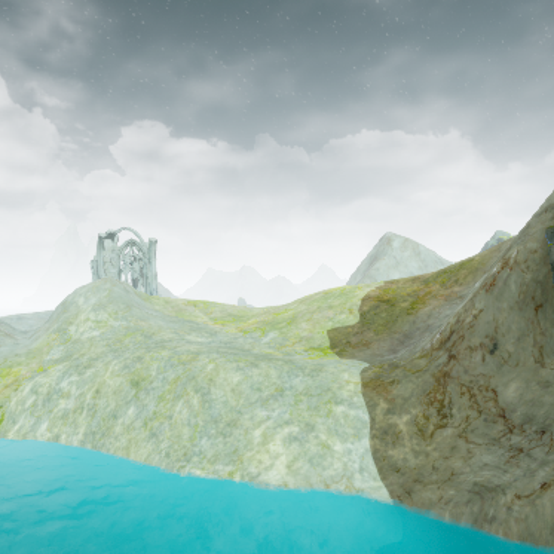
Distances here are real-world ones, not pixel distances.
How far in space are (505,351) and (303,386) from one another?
741cm

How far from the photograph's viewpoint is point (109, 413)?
2054 cm

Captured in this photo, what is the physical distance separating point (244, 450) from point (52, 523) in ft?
25.5

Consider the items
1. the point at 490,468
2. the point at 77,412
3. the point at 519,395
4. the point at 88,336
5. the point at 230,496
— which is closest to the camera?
the point at 490,468

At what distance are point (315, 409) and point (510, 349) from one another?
718cm

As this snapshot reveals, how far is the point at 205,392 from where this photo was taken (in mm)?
19837

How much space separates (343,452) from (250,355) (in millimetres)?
7836

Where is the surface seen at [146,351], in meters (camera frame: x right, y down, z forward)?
(-6.82, 3.94, 23.66)

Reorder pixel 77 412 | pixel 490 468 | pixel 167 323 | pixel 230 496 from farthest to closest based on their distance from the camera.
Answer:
pixel 167 323
pixel 77 412
pixel 230 496
pixel 490 468

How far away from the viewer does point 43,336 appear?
2930cm

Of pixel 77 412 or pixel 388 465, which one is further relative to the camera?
pixel 77 412

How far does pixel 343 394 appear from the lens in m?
19.0

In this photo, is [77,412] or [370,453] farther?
[77,412]

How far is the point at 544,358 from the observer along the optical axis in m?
17.3

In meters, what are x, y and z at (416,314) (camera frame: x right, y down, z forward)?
(7.47, 2.24, 27.31)

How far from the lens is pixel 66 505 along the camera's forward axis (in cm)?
1693

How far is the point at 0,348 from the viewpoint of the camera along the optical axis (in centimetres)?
2821

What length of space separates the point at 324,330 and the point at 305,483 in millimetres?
13188

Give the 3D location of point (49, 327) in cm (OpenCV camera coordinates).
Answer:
(-1535, 349, 3009)

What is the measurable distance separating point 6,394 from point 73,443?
596cm

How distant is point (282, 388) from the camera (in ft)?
65.0

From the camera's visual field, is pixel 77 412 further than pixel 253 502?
Yes

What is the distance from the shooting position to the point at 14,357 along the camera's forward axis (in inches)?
1048
